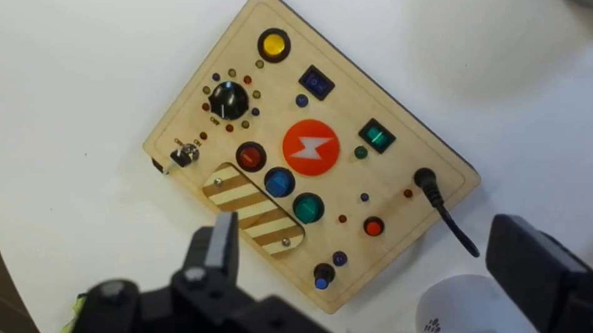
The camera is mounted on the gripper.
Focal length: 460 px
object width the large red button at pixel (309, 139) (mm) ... 39
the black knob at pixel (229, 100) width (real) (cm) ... 3
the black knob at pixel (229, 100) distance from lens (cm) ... 32
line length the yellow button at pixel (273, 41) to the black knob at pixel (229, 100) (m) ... 0.05
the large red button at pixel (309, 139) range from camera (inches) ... 12
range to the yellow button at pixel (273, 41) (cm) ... 30
